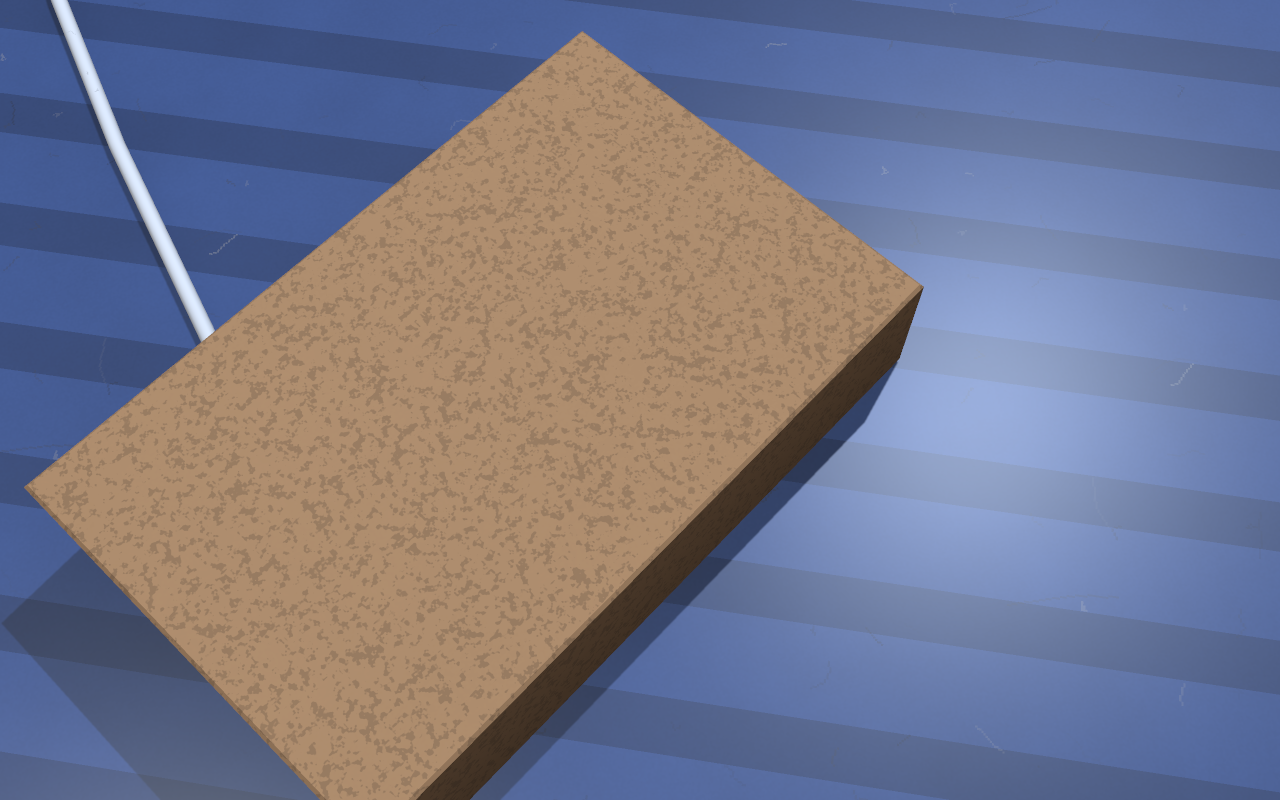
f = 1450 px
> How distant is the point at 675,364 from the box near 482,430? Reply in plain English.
Straight-line distance, the box near 482,430 to the point at 675,364: 4.2 centimeters.
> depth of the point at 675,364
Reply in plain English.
From where the picture was taken, the point at 675,364 is about 30.3 centimeters away.
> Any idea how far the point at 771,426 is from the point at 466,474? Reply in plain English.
The real-world distance between the point at 771,426 and the point at 466,474 is approximately 6.3 centimeters.
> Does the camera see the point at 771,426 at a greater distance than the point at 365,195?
nope
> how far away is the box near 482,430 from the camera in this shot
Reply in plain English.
The z-distance from the camera to the box near 482,430 is 29.6 centimeters.
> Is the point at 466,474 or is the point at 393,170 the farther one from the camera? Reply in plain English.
Of the point at 466,474 and the point at 393,170, the one farther from the camera is the point at 393,170.
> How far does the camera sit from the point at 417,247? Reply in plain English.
Looking through the camera, the point at 417,247 is about 31.6 centimeters away.
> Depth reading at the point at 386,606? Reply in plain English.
The point at 386,606 sits 28.0 centimeters from the camera.
